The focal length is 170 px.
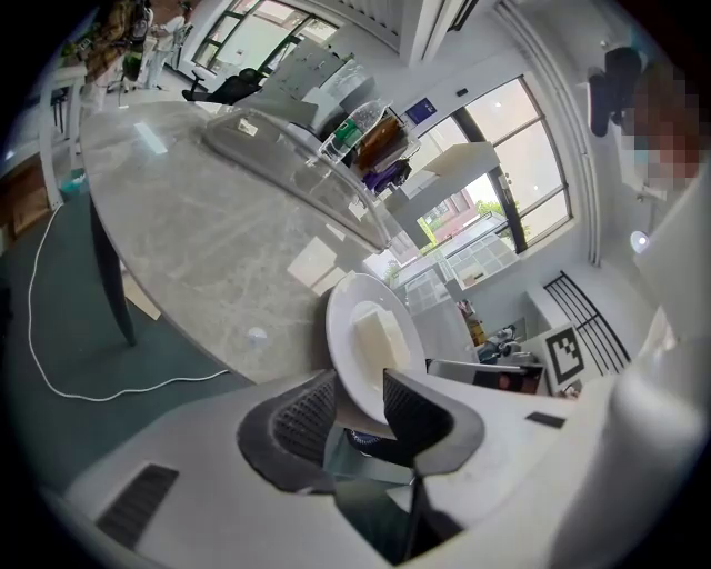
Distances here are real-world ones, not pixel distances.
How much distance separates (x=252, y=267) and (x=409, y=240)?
0.64 meters

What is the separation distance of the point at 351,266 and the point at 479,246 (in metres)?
3.71

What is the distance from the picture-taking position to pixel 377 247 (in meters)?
0.30

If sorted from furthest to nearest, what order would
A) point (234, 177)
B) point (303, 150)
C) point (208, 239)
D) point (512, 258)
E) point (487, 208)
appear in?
1. point (487, 208)
2. point (512, 258)
3. point (303, 150)
4. point (234, 177)
5. point (208, 239)

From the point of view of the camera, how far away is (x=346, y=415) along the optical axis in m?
0.10

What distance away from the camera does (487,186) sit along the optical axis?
2684 mm

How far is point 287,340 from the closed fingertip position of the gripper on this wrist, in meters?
0.06

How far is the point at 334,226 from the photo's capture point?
0.22 meters

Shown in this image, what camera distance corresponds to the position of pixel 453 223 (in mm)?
3486

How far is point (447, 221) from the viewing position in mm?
3468

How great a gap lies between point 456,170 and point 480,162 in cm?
29.7

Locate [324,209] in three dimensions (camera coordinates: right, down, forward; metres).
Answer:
(-0.046, -0.105, 0.220)

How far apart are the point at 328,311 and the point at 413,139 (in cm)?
311.6

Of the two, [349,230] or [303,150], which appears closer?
[349,230]

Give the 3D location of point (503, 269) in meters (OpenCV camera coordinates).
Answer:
(2.415, -0.249, 2.251)

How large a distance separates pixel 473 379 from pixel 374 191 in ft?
9.75

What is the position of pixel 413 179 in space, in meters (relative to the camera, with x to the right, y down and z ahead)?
(0.790, -1.484, 2.072)

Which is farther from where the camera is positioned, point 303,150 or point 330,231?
point 303,150

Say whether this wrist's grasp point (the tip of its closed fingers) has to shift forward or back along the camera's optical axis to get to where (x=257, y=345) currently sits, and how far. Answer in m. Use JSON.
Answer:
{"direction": "back", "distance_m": 0.028}

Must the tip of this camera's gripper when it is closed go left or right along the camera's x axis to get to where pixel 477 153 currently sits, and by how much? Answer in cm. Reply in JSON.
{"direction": "right", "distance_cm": 120.3}

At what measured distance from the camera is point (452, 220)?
343.1 cm

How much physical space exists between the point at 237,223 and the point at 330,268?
0.306 feet

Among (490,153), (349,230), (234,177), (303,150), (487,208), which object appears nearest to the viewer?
(234,177)

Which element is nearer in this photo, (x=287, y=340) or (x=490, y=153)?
(x=287, y=340)

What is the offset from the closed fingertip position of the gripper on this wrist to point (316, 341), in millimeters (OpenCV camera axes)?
(-37, -13, 2)

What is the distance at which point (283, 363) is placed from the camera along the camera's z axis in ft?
0.29

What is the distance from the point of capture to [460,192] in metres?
2.97
